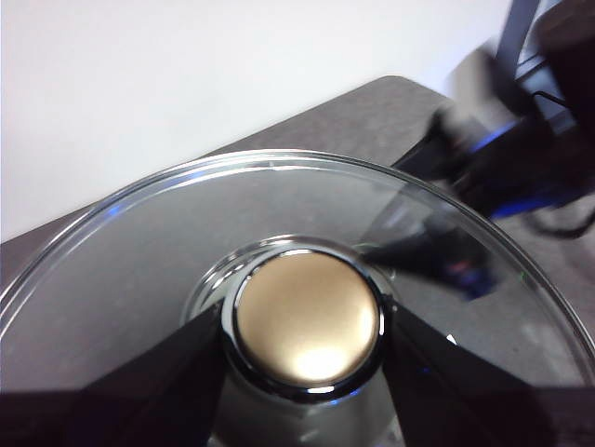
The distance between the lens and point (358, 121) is 40.0 in.
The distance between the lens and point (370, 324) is 3.8 in.
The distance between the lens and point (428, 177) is 11.7 in.
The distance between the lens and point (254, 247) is 8.5 in.
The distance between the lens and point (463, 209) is 8.2 in.
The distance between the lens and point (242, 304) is 3.9 in.
